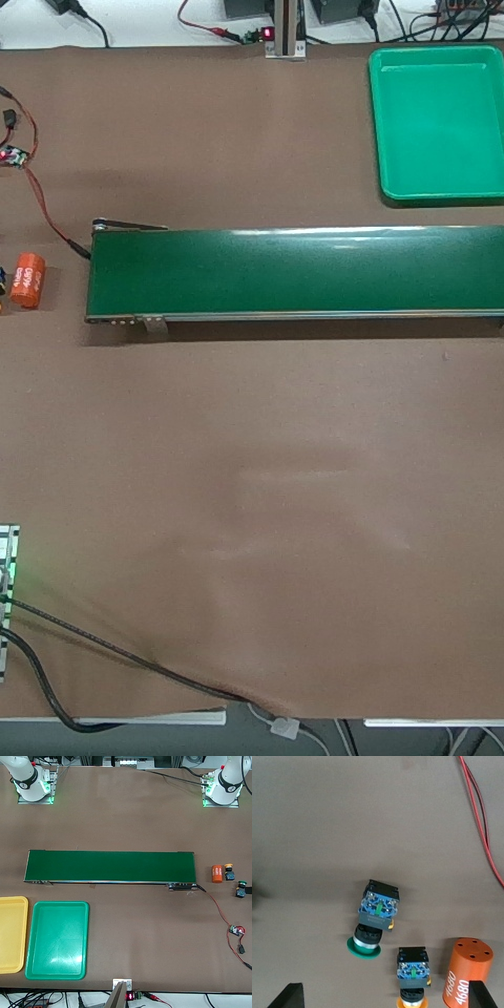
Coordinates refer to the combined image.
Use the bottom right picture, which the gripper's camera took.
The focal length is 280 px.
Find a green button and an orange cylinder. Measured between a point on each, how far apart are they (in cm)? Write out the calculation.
Green button: pixel (373, 918), depth: about 28.1 cm
Orange cylinder: pixel (467, 975), depth: about 30.3 cm
Gap across the image: about 11.9 cm
Depth gap = 30.3 - 28.1 = 2.2 cm
Straight-line distance = sqrt(gap across the image^2 + depth gap^2) = sqrt(11.9^2 + 2.2^2) = 12.1 cm
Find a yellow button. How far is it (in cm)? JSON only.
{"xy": [412, 980], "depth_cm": 32.0}
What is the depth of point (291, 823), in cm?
26.7
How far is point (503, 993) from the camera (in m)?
0.376
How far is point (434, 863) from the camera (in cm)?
29.1
